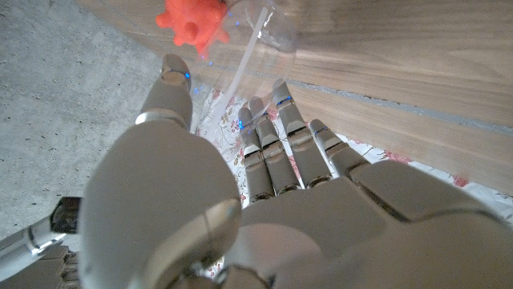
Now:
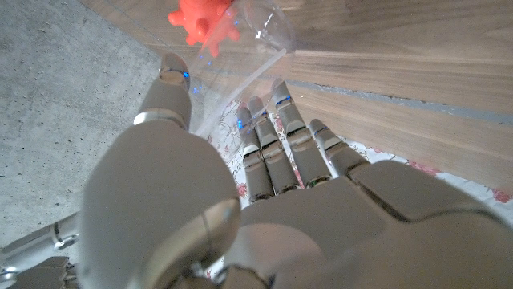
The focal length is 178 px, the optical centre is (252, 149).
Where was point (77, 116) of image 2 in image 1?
[49, 109]
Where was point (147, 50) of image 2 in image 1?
[125, 37]
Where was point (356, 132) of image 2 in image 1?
[338, 125]
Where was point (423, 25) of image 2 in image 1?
[398, 41]
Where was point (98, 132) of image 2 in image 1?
[75, 127]
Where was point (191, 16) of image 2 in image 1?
[180, 19]
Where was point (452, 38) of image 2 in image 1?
[421, 53]
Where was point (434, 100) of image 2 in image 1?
[407, 102]
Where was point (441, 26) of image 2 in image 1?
[412, 43]
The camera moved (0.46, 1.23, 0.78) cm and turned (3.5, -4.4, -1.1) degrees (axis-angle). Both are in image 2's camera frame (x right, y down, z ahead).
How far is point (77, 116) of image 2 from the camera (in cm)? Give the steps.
Same point in image 1: (49, 109)
Lens distortion: small
Without the rotation = (49, 109) rotated by (-3.5, 4.4, 1.1) degrees = (81, 120)
Parallax in x = 81 − 77 = 4 px, too small to triangulate
Estimated depth ≈ 57.1 cm
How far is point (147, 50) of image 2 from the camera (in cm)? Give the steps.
Same point in image 1: (125, 37)
Lens distortion: small, but non-square pixels can throw off triangulation
Estimated depth ≈ 62.6 cm
